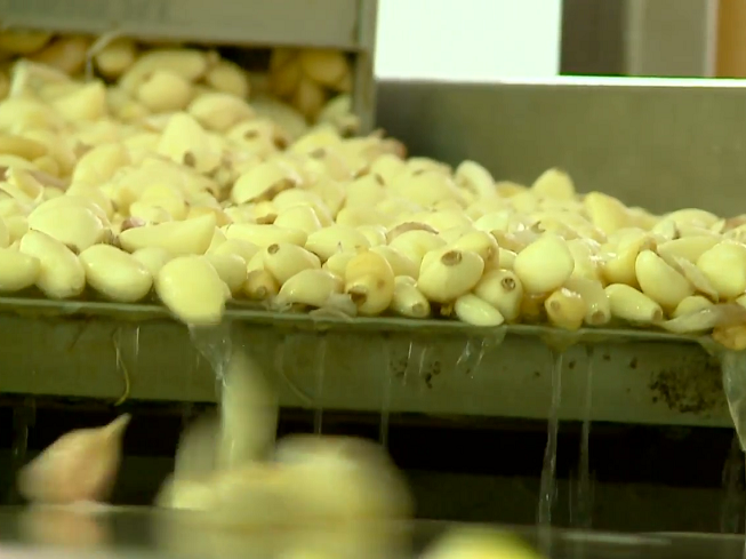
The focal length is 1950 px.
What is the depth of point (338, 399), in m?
0.511
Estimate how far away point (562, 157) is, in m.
0.763
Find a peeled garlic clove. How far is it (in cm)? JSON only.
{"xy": [75, 466], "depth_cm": 46.9}
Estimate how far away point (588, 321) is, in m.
0.505
